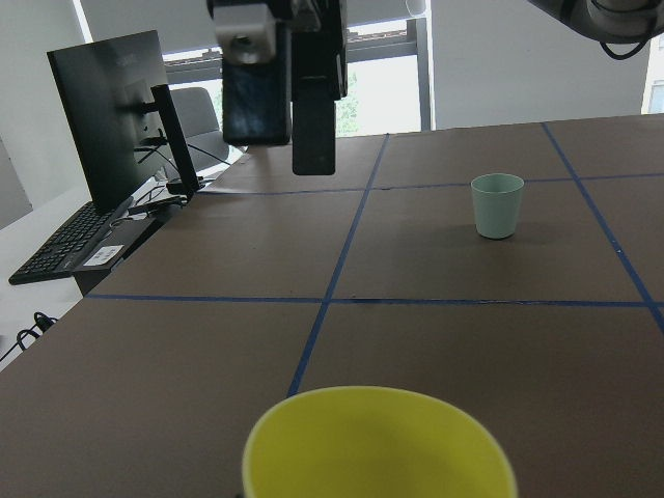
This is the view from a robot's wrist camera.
closer to camera: the keyboard at (72, 249) or pixel (358, 303)?
pixel (358, 303)

closer to camera: pixel (105, 208) or pixel (498, 131)?
pixel (105, 208)

closer to camera: pixel (599, 426) or pixel (569, 150)?
pixel (599, 426)

closer to camera: pixel (79, 400) or pixel (10, 229)?
pixel (79, 400)

